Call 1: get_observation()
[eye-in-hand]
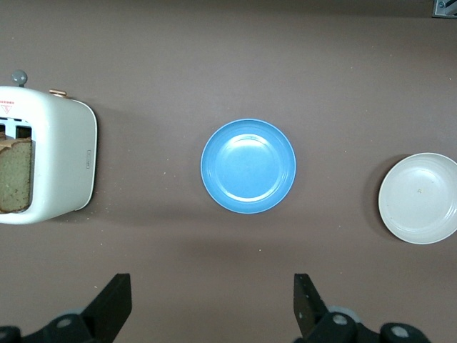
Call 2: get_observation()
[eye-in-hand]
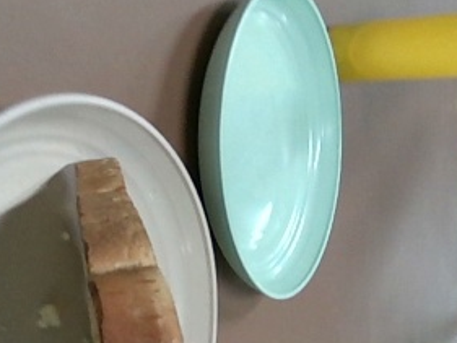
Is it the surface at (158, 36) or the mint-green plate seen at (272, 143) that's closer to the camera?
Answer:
the surface at (158, 36)
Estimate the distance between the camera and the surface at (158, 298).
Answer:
144 mm
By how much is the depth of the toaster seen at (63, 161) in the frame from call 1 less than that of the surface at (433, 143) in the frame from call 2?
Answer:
590 mm
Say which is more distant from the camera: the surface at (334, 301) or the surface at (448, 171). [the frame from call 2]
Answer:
the surface at (448, 171)
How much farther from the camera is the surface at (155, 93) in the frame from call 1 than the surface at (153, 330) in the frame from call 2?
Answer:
452 mm
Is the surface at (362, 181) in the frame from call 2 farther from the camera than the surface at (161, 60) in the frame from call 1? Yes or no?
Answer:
yes
